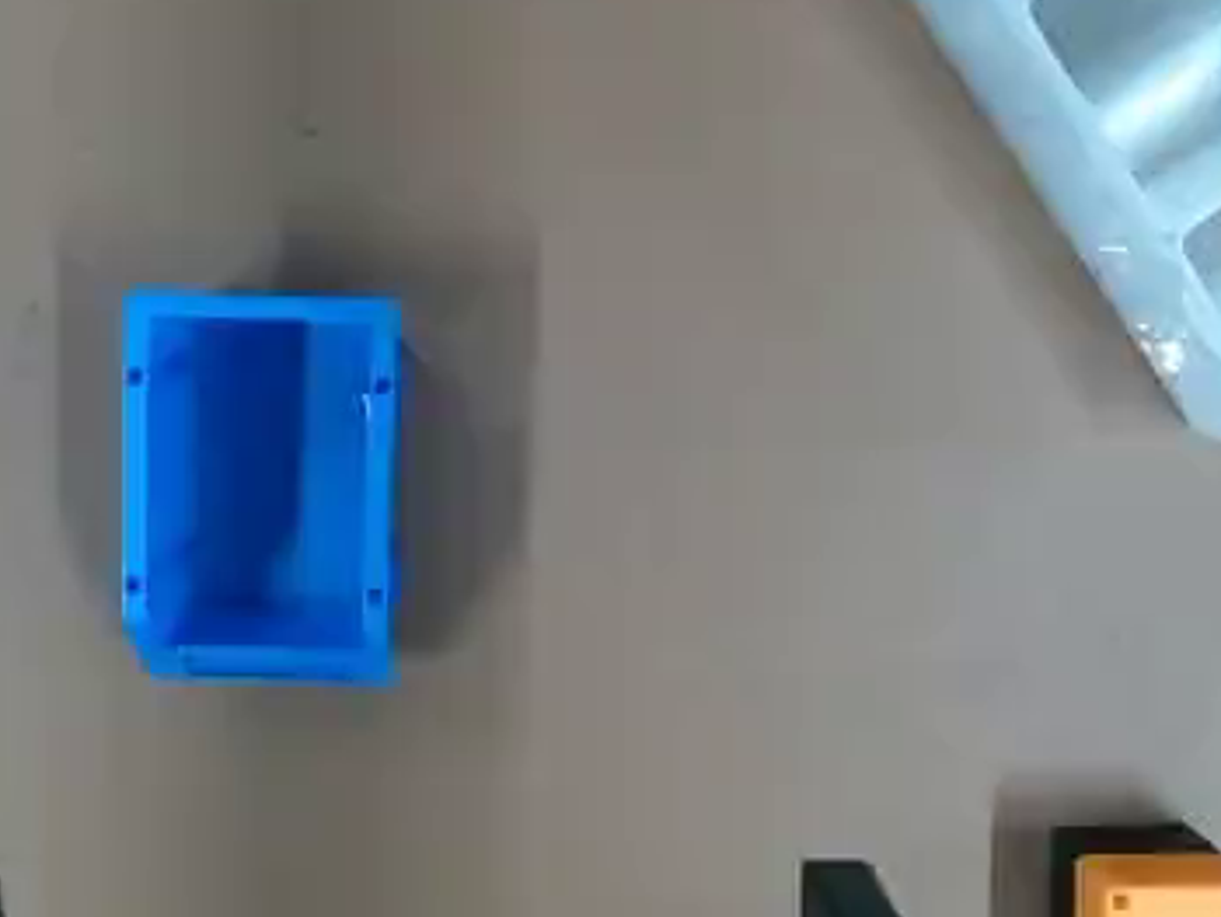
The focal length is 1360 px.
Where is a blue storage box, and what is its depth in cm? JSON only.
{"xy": [256, 395], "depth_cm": 63.4}
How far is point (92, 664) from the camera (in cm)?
65.2
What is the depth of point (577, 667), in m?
0.647
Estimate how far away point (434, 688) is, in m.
0.649
